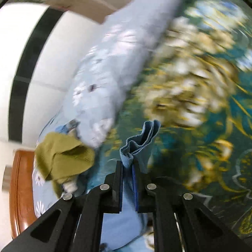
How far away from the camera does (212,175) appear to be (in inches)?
5.66

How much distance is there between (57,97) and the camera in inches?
53.60

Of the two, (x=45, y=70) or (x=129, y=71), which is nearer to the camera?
(x=129, y=71)

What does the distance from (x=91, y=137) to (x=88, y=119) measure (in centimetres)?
7.5

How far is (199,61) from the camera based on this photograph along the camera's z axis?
19.8 cm

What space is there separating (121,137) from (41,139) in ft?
4.230

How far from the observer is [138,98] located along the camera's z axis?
324mm

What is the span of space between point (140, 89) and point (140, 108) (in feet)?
0.196

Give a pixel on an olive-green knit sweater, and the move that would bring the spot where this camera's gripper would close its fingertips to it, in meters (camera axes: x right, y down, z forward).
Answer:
[63, 153], offset (-0.230, 0.055, 0.264)

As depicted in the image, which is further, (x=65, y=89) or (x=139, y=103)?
(x=65, y=89)

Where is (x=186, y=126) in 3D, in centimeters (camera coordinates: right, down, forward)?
(11.2, -0.1, 20.5)

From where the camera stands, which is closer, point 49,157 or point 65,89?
point 49,157

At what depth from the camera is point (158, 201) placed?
59 millimetres

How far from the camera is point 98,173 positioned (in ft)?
1.317

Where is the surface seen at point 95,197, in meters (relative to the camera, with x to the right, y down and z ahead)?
(-0.019, 0.046, 0.065)

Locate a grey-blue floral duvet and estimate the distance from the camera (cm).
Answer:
[106,68], 38.9 cm

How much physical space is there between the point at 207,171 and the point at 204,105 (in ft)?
0.378

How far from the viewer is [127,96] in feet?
1.153

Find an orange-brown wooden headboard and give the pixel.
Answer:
(20,194)

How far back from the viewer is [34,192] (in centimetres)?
73.2
